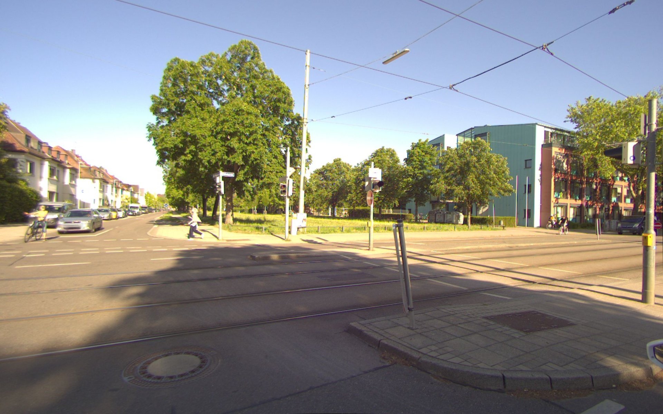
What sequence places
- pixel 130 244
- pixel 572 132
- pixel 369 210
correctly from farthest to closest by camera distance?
pixel 369 210, pixel 572 132, pixel 130 244

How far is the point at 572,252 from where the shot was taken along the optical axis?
13578 millimetres

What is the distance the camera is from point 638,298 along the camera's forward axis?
5.98 m

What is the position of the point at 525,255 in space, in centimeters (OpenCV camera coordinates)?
(694, 159, 1231)

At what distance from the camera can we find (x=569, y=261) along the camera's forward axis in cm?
1094

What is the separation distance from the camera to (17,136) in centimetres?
3815

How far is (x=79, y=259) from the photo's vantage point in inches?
363

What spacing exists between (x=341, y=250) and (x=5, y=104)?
3331cm

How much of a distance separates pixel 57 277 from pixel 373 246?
10456mm

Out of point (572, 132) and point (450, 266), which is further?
point (572, 132)

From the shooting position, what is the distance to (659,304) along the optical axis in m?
5.77

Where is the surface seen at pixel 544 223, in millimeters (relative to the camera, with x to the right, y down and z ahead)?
(27688, 1717, 44721)

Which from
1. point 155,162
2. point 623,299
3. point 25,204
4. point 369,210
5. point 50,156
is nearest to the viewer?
point 623,299

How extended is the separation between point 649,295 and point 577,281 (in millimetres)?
1391

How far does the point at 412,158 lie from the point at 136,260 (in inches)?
1491

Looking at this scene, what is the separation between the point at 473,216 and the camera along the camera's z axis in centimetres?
4295

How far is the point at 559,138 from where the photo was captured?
48.0 m

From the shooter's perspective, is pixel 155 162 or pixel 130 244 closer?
pixel 130 244

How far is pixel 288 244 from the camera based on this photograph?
15.3 meters

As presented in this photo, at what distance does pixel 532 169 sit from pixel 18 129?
6638 cm

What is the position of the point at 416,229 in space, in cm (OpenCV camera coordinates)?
(665, 157, 2736)

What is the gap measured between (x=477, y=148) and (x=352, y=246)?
25.6 m

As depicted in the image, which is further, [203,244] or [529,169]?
[529,169]
